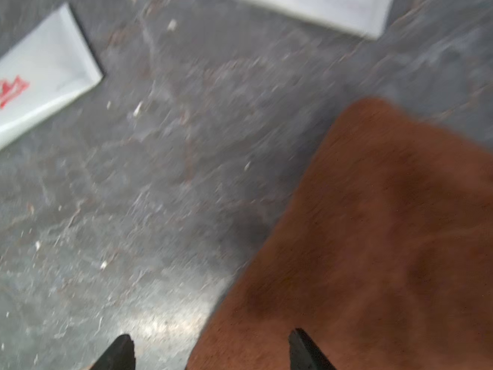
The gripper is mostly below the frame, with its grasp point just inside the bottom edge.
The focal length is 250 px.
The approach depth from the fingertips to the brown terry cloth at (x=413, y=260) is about 3.7 cm.
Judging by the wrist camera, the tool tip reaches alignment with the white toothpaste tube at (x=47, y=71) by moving up.
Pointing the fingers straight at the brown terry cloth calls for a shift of 9.6 cm right and 1.6 cm up.
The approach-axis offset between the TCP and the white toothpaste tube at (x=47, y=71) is 11.3 cm.
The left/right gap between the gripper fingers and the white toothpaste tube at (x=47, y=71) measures 10.2 cm left.
